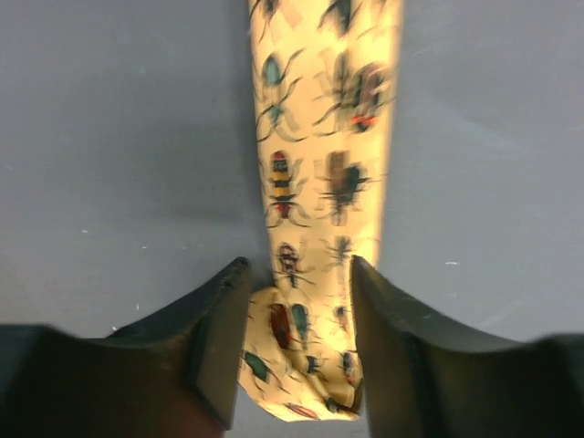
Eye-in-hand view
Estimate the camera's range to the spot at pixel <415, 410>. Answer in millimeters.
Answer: 64
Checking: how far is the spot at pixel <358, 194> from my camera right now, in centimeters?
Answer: 14.3
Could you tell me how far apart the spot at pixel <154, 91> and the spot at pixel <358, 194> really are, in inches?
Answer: 3.4
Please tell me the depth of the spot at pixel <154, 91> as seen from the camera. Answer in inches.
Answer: 5.3
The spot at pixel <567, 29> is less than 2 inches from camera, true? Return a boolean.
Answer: False
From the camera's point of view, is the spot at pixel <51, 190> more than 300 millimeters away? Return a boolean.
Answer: False
